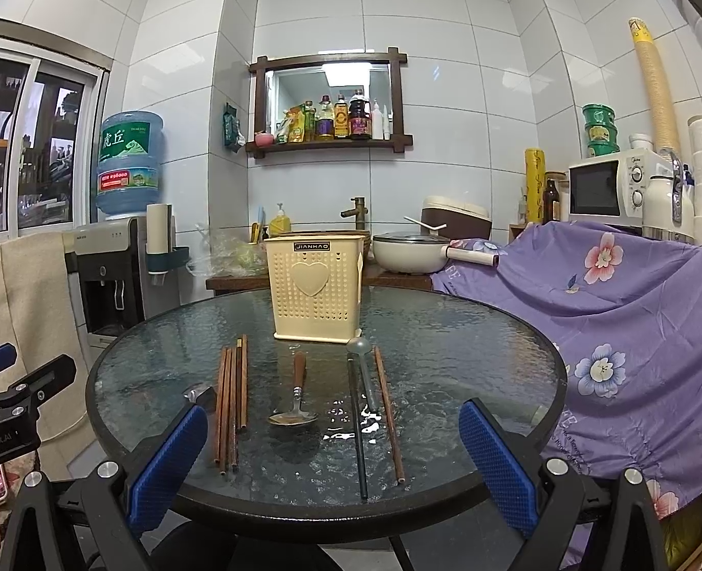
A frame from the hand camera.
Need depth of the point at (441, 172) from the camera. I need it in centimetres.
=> 139.1cm
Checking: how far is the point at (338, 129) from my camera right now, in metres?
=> 1.297m
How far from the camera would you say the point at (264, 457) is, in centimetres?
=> 21.7cm
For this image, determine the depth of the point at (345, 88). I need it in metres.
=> 1.342m
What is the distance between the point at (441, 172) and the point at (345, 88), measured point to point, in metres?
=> 0.628m
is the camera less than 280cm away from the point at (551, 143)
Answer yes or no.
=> yes
